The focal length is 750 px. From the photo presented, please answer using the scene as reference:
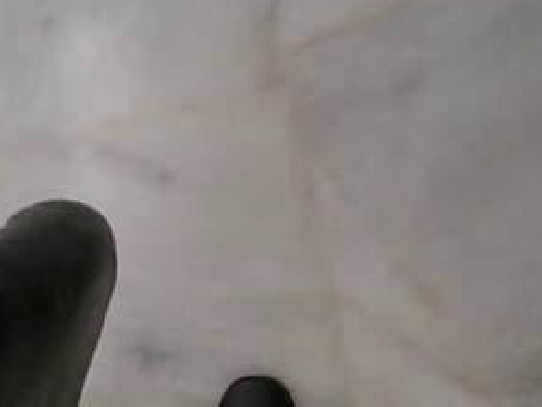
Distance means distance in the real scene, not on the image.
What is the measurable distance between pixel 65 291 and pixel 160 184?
57.6 cm

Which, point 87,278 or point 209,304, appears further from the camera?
point 209,304

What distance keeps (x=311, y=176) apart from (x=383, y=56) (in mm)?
119

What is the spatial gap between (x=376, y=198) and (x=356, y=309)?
0.306 ft

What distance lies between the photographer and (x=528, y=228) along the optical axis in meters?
0.611

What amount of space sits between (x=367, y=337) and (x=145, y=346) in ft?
0.616

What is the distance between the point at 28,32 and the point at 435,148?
37.4 cm

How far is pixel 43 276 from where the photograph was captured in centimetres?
8.0

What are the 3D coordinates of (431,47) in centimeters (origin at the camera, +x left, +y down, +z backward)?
(-13.6, -13.1, -64.3)

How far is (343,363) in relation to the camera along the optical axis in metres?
0.611

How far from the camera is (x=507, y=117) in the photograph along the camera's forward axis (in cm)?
62.6

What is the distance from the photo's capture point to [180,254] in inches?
25.21

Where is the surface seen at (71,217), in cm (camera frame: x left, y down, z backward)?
(2.9, 0.2, -11.1)

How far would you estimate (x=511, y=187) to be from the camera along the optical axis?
24.29 inches

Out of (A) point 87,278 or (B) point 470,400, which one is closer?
(A) point 87,278

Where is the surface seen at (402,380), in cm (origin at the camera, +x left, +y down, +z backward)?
(-10.6, 14.3, -60.4)

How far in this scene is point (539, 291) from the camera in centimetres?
60.3

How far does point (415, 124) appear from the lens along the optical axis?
0.634m

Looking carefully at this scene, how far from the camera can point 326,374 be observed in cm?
61.1

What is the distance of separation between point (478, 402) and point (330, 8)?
352 mm
